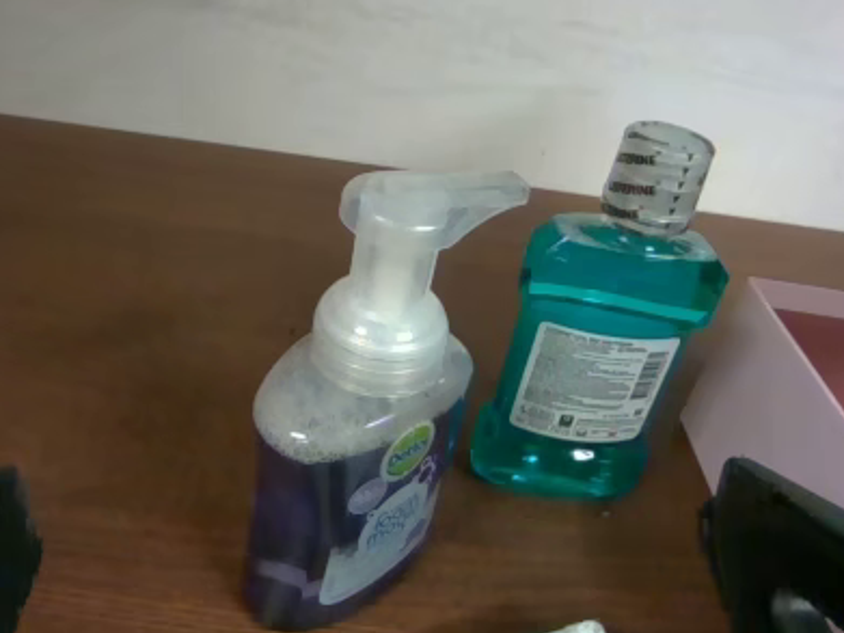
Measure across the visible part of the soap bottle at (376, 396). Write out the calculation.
Physical size: about 6.5 cm
Opposite edges: (273, 366), (459, 421)
Apparent size = sqrt((459 - 273)^2 + (421 - 366)^2) = 194 px
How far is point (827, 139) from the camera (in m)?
0.596
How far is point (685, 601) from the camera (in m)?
0.286
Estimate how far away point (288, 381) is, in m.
0.211
